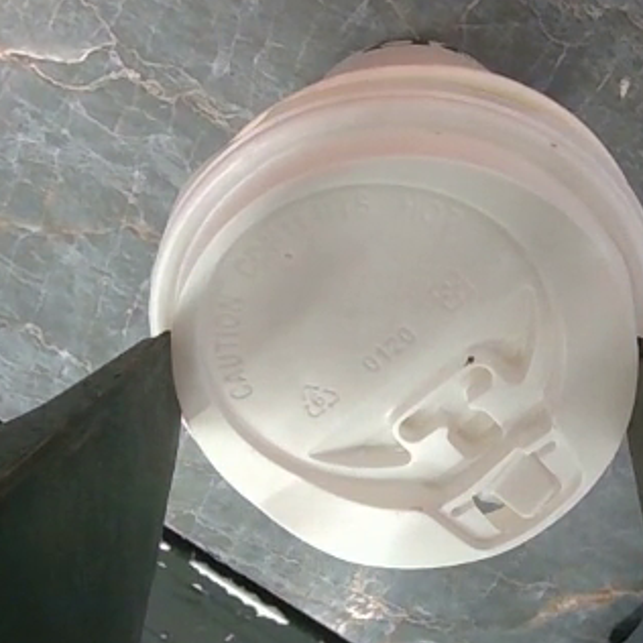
The breadth of the white sip lid at [407, 285] is about 86 mm.
